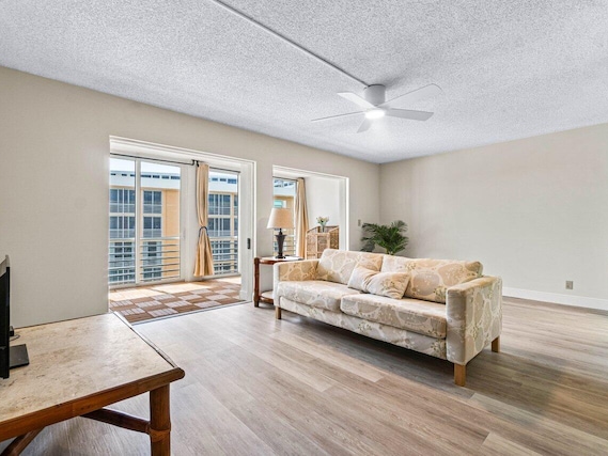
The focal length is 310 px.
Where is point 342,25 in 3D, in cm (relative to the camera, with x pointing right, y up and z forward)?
(26, 137, 213)

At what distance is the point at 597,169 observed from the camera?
430 cm

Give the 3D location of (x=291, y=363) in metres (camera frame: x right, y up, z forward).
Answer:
(-0.11, -1.10, 2.55)

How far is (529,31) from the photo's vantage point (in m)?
2.20

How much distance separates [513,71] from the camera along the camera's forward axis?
2.75 metres

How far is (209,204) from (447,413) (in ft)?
18.4

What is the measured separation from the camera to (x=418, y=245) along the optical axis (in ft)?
20.3

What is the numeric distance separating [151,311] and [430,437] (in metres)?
3.54

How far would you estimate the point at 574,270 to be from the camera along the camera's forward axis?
4.48 metres

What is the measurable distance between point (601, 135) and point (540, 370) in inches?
143

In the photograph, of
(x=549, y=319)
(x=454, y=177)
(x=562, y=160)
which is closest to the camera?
(x=549, y=319)

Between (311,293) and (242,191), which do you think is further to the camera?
(242,191)

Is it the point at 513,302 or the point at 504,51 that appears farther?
the point at 513,302

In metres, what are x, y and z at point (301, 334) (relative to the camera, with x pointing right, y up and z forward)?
(-0.02, -1.09, 3.22)

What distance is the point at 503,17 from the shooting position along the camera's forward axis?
81.1 inches

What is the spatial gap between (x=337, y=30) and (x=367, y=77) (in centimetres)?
75

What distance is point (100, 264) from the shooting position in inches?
128

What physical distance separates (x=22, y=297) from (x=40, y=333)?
169cm

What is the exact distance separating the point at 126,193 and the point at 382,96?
4733mm

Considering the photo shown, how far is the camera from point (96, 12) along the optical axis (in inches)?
78.4

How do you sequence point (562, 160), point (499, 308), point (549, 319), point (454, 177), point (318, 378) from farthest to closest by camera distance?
point (454, 177)
point (562, 160)
point (549, 319)
point (499, 308)
point (318, 378)

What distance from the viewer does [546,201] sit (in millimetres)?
4703

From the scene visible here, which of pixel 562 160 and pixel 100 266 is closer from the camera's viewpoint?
pixel 100 266
